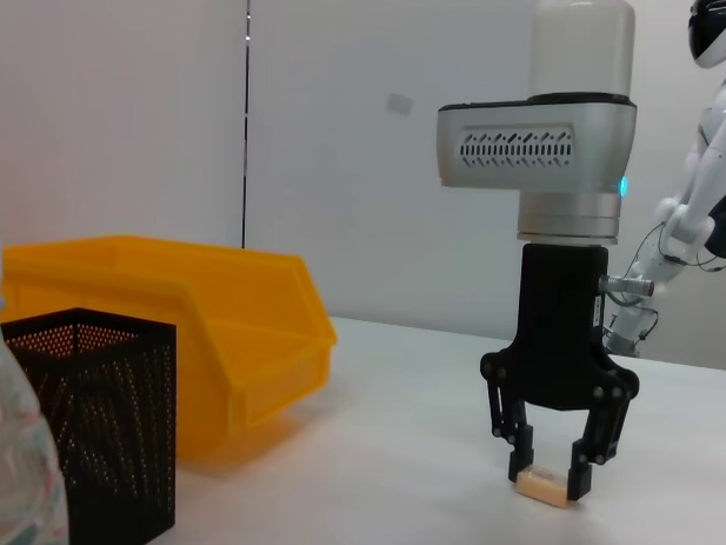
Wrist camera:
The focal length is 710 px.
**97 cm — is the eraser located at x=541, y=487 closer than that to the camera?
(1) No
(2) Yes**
2

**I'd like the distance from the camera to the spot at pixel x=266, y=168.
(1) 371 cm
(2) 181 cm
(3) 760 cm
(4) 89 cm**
4

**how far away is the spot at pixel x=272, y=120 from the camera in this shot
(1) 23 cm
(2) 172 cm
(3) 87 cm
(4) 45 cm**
3

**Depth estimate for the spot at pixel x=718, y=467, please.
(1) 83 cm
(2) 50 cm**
2

